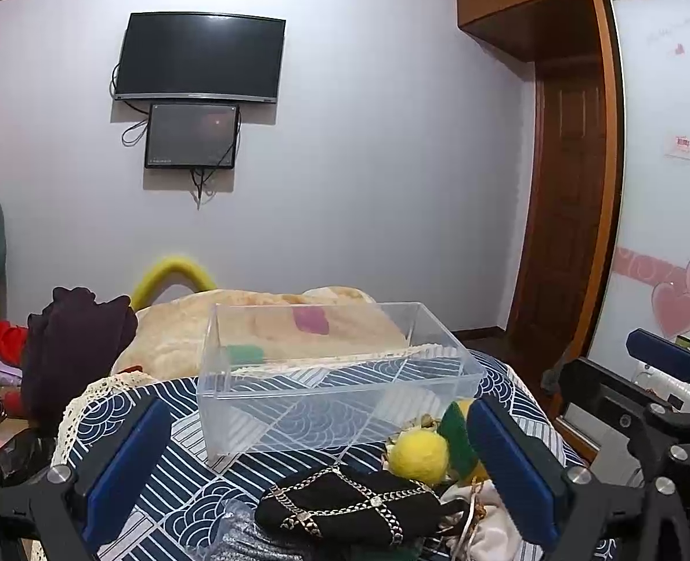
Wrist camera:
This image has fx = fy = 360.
What's the range from the camera to pixel (387, 297), in m? Return JSON.
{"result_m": 1.98}
In terms of distance from the camera, does pixel (232, 469) exceed pixel (577, 313)? Return JSON.
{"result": false}
Compute the depth of pixel (266, 354) in camera coordinates. In m, please. Return JSON.
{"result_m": 0.41}
How far into the scene is pixel (332, 185), counting from the camera, in m? Return JSON.
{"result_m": 1.68}
Work out how far pixel (512, 330) is from the camera's viewpoint. In m, please. Return JSON.
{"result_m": 2.28}
camera to pixel (559, 354) distance pls
In m, please. Return JSON.
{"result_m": 1.86}
